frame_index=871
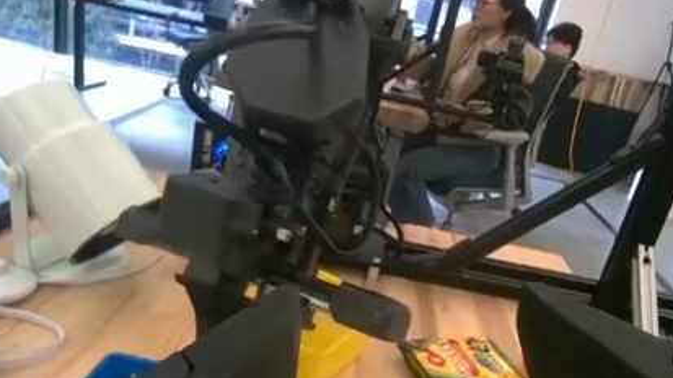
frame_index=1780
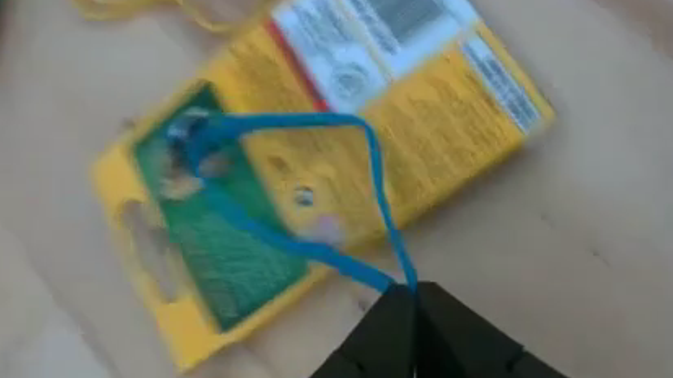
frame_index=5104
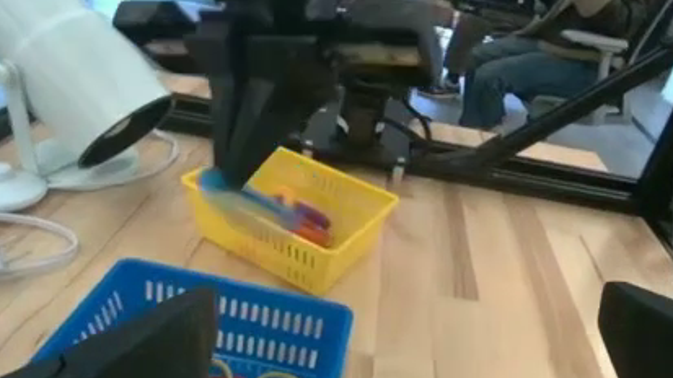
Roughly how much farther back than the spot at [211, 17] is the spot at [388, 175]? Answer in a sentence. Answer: My estimate is 34 centimetres.
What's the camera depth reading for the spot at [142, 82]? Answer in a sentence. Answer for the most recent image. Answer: Its depth is about 47 centimetres.
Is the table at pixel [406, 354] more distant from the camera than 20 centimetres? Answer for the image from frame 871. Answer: yes
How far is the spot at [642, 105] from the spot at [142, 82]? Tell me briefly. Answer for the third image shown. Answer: 375 centimetres
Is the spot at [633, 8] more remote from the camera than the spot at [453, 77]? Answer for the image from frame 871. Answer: yes
